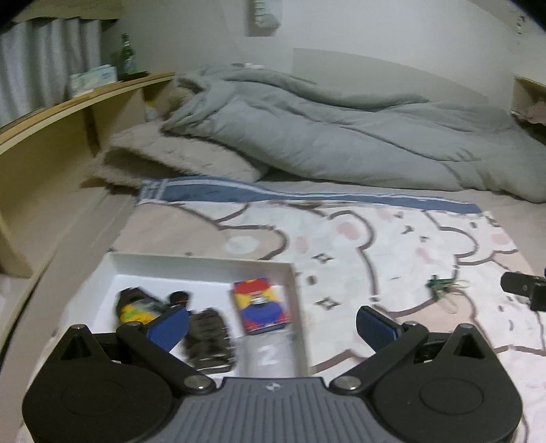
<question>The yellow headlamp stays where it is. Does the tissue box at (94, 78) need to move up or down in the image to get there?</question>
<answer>Down</answer>
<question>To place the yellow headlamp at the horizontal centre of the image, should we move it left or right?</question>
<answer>Right</answer>
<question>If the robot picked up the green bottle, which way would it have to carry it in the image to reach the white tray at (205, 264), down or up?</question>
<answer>Down</answer>
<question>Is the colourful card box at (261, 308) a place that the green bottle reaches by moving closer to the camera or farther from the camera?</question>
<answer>Closer</answer>
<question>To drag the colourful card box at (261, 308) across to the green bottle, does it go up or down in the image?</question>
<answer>Up</answer>
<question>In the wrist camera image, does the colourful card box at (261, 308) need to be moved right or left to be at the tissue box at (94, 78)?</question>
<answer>Left</answer>
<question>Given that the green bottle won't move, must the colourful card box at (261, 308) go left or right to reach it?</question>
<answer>Left</answer>
